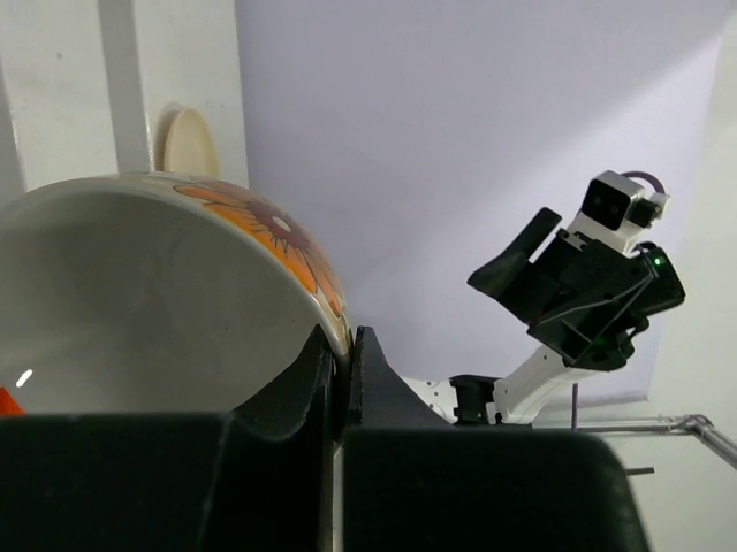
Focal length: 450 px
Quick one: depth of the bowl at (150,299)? About 17 cm
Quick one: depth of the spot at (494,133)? About 83 cm
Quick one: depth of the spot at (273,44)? About 78 cm
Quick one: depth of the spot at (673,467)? About 108 cm
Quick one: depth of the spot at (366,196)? About 86 cm
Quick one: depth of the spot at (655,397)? About 105 cm
